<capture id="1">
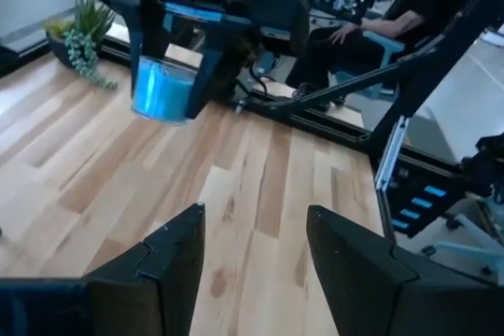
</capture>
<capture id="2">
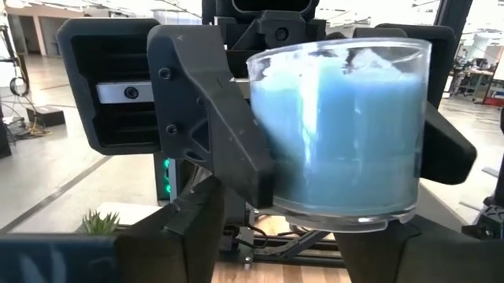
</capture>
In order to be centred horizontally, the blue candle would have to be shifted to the left.
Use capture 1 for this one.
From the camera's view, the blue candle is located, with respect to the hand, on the left.
